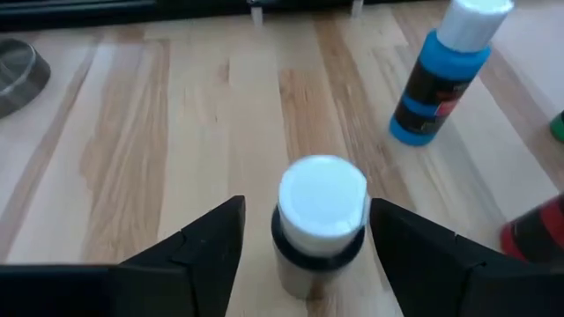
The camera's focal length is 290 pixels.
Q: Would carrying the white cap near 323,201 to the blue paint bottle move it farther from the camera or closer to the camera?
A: Farther.
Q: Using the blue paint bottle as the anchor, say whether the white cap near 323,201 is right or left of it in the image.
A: Left.
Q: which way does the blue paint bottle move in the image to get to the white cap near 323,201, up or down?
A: Down.
